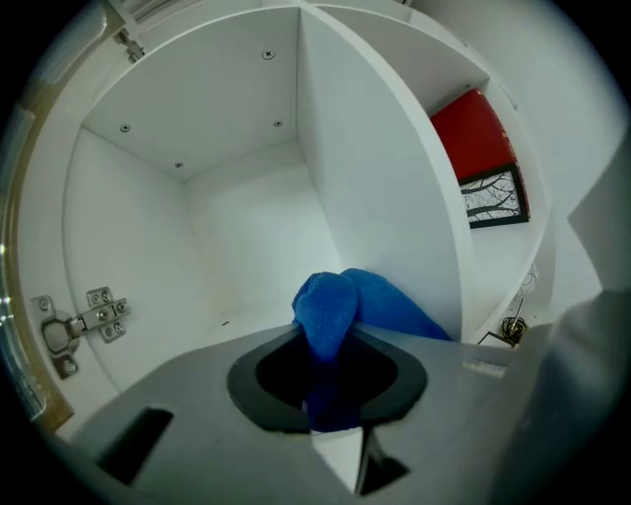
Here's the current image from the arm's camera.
Is a blue cloth visible? (yes/no) Yes.
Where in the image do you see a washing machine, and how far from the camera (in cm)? The camera can't see the washing machine from here.
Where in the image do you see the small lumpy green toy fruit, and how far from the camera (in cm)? I can't find the small lumpy green toy fruit in this picture.
